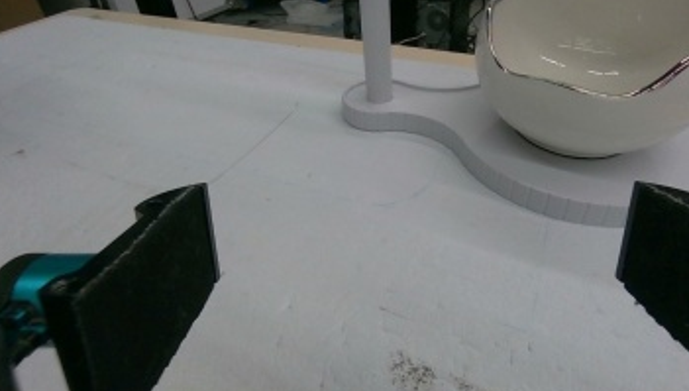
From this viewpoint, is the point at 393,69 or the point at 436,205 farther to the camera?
the point at 393,69

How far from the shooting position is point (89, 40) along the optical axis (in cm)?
52.1

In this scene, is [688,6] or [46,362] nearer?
[46,362]

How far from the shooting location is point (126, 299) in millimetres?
66

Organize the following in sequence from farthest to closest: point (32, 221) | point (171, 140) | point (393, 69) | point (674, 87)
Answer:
1. point (393, 69)
2. point (171, 140)
3. point (32, 221)
4. point (674, 87)

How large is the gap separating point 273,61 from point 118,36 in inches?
9.19

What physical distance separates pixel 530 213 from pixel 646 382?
0.10m

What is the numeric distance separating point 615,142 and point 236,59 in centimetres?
35.4

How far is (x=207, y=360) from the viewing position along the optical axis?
18.8cm

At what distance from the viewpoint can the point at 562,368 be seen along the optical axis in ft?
0.55

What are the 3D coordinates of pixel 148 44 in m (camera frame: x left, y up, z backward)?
(0.223, 0.173, -0.494)

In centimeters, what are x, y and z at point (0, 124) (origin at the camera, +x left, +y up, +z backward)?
(28.5, 5.9, -36.9)

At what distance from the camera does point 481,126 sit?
282mm

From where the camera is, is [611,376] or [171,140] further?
[171,140]

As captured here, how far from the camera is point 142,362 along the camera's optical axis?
7.0 centimetres

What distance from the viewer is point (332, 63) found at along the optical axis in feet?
1.36

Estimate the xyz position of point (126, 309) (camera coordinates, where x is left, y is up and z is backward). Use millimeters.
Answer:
(32, -17, -66)

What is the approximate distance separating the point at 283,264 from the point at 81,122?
247mm

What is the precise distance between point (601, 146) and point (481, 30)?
93mm

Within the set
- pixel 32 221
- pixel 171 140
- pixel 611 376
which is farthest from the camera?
pixel 171 140

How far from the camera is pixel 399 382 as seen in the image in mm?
172

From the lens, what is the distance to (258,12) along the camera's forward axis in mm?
2673

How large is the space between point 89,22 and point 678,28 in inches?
25.47
